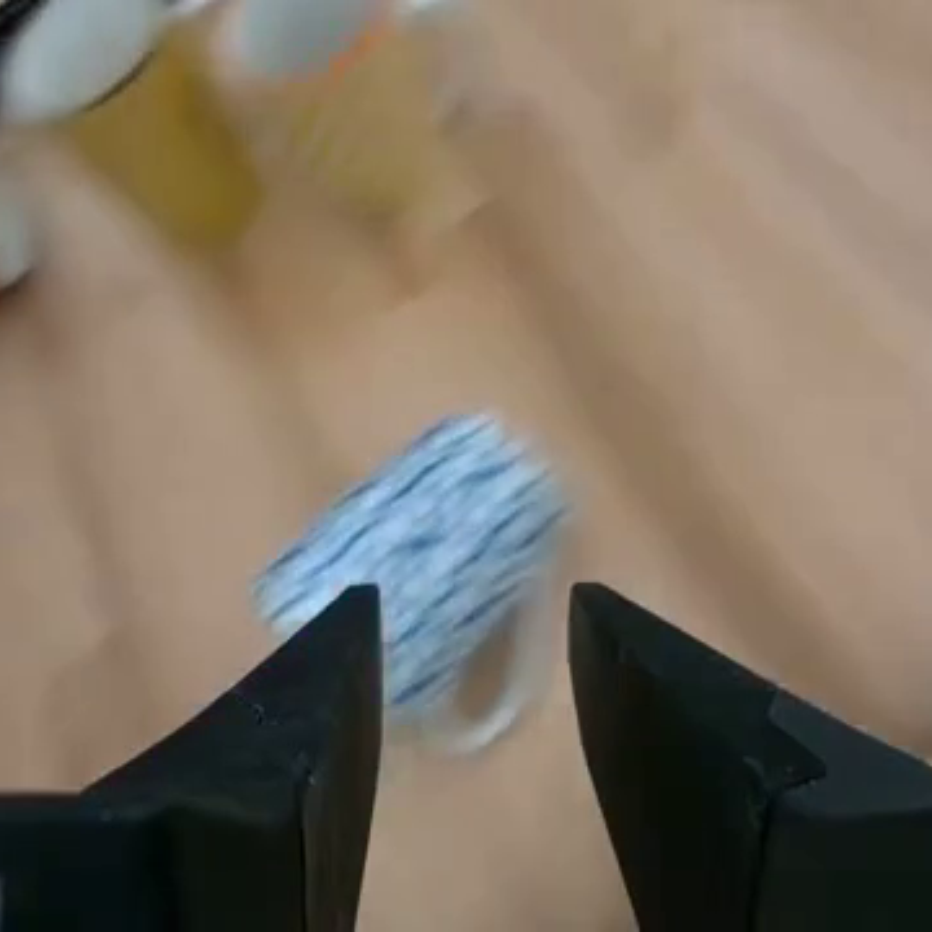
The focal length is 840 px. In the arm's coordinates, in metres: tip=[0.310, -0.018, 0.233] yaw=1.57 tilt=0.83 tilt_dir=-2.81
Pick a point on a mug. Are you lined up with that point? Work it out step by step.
Mug: pixel (443, 529)
Going straight down, the gripper lands at: (648, 763)
Offset right in the image: about -0.055 m
Offset up in the image: about 0.074 m
Image right, in the arm's axes = (cos(yaw), sin(yaw)) = (cos(1.57), sin(1.57)) = (0.001, 1.000)
Image up, in the arm's axes = (-sin(yaw), cos(yaw)) = (-1.000, 0.001)
Move = offset right * image right + offset up * image up = -0.055 * (0.001, 1.000) + 0.074 * (-1.000, 0.001) = (-0.074, -0.055) m
Target = tip + move = (0.310, -0.018) + (-0.074, -0.055) = (0.236, -0.073) m
Length of the move = sqrt((-0.074)^2 + (-0.055)^2) = 0.092 m
Lined up (within 0.02 m)? 0.092 >= 0.02, so no
